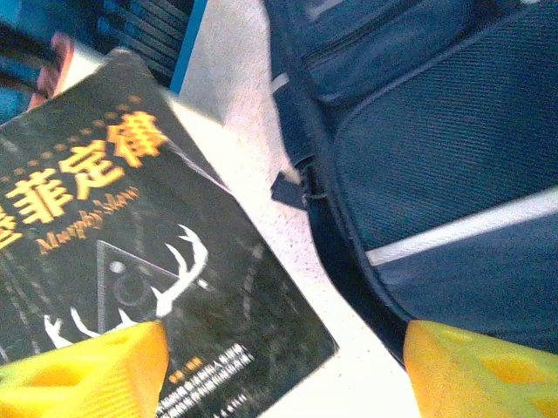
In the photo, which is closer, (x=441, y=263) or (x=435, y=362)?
(x=435, y=362)

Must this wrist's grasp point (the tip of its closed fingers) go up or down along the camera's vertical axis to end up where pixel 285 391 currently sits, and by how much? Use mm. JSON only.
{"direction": "down", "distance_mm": 56}

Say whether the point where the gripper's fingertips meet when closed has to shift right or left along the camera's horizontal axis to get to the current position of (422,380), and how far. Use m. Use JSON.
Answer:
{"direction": "right", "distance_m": 0.034}

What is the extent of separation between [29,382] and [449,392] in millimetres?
83

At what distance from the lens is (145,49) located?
0.61m

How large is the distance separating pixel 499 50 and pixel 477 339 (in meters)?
0.17

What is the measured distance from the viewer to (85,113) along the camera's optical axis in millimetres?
193

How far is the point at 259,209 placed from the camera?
402 mm

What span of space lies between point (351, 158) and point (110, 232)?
0.15 meters

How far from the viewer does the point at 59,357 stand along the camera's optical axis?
7.1 cm

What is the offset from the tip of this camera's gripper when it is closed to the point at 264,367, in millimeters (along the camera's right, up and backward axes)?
(-9, -44, -79)

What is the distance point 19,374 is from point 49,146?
163mm

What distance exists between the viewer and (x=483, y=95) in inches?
6.96

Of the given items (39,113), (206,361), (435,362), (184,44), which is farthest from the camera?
(184,44)

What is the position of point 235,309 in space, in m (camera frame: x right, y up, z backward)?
(-0.023, -0.050, -0.177)

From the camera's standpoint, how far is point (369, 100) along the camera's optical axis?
0.705ft

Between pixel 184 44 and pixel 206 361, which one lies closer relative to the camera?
pixel 206 361

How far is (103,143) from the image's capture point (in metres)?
0.19

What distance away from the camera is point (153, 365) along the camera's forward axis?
0.09 meters

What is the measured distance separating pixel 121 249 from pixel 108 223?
0.02m

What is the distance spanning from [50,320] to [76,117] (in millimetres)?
112

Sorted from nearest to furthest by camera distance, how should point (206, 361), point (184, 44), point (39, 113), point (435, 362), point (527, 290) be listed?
point (435, 362) < point (527, 290) < point (206, 361) < point (39, 113) < point (184, 44)

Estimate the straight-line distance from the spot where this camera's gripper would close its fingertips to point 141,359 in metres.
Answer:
0.04

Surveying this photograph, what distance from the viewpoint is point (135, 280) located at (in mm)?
178

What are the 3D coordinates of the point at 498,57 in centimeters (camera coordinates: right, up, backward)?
(11.4, 8.1, -17.6)

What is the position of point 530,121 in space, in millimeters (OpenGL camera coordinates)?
(120, 44, -162)

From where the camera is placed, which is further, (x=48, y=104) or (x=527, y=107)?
(x=48, y=104)
